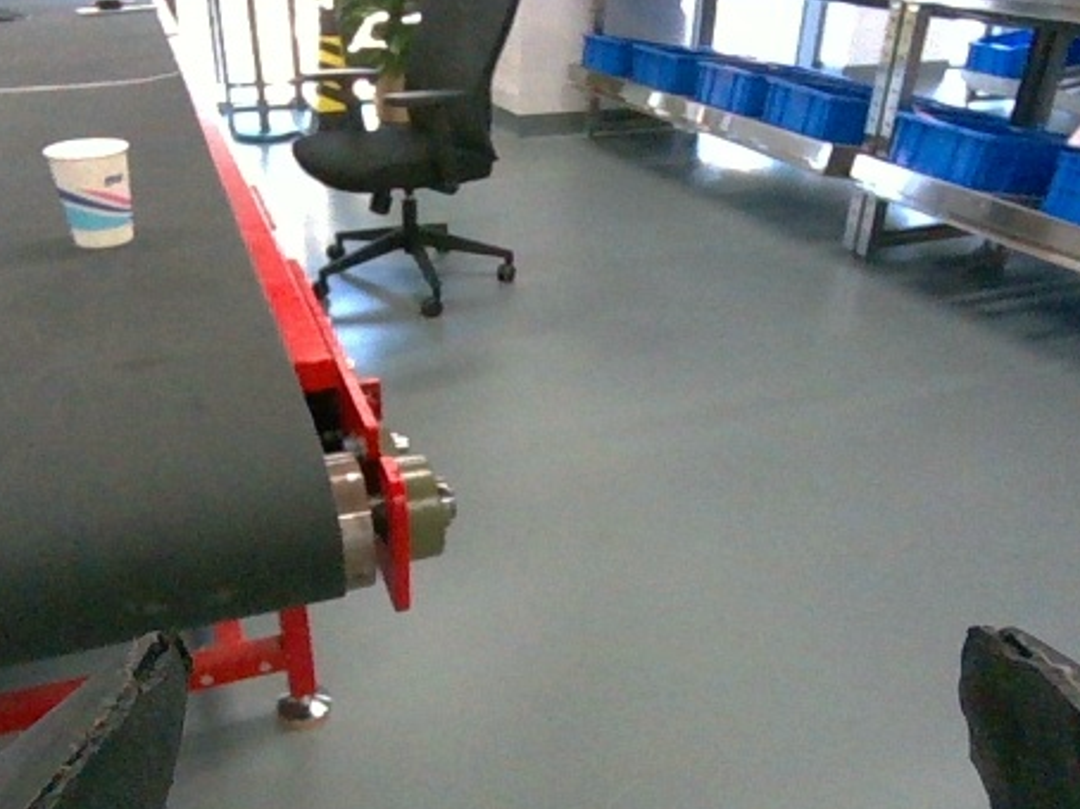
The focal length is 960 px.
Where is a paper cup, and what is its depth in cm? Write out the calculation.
Pixel: (89, 167)
Edge pixels: (84, 138), (92, 245)
Size in pixels = √((92 - 84)² + (245 - 138)²) = 107 px
True size ≈ 9.8 cm
Distance = focal length · true size / size in pixels = 960 · 9.8 / 107 = 87.9 cm
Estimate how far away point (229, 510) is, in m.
0.554
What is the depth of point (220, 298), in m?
0.799
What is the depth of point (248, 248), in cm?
91.2
